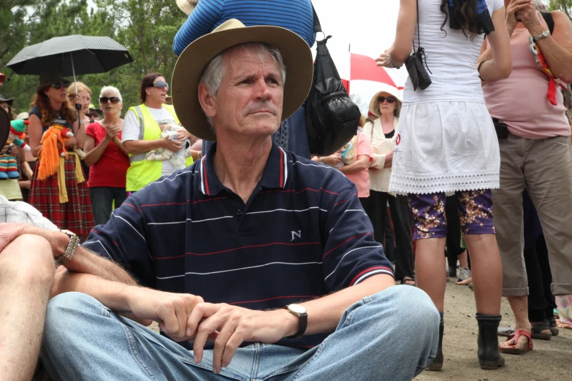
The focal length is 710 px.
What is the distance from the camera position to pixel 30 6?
1972 cm

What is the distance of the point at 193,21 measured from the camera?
3631mm

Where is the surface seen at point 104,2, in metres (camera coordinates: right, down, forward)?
(-7.06, -7.30, 27.67)

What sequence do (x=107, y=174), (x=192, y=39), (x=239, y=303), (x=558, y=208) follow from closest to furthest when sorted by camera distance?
(x=239, y=303), (x=192, y=39), (x=558, y=208), (x=107, y=174)

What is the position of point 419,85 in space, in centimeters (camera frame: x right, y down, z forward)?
(80, -63, 425)

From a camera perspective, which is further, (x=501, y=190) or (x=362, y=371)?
(x=501, y=190)

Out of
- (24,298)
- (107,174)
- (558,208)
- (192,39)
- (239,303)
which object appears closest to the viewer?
(24,298)

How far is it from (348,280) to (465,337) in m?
2.90

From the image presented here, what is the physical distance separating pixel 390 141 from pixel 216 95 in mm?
6093

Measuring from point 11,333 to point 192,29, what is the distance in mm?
2024

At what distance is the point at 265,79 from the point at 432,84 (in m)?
1.61

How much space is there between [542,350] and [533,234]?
967 millimetres

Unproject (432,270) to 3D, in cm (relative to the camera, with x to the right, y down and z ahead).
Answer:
(86, 47, 420)

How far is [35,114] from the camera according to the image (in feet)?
25.7

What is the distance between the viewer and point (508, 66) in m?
4.48

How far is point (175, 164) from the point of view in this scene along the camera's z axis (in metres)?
7.51

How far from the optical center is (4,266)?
225 centimetres

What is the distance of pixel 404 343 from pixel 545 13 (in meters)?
3.53

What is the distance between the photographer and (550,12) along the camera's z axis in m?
4.95

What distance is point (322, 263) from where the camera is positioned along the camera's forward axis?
2764 millimetres

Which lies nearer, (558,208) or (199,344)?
(199,344)

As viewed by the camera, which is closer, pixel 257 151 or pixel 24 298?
pixel 24 298

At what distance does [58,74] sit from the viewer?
778 centimetres
